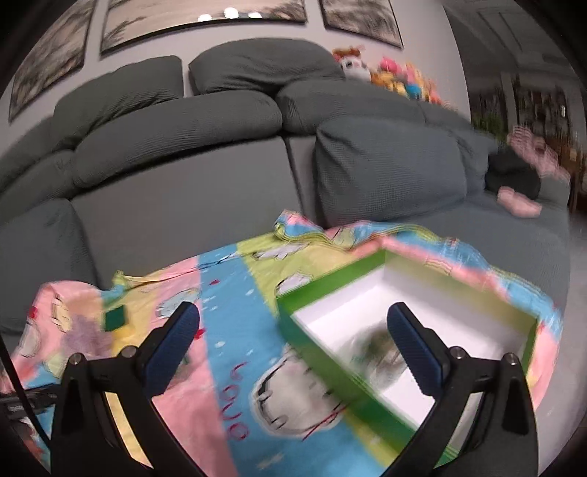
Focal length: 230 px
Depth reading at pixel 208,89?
22.6 inches
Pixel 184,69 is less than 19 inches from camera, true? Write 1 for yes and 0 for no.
0
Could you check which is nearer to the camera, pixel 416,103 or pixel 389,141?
pixel 389,141
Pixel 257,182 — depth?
26.2 inches
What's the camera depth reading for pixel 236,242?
25.9 inches
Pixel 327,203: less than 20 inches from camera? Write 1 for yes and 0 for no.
0
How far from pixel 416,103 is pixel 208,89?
36.1 inches
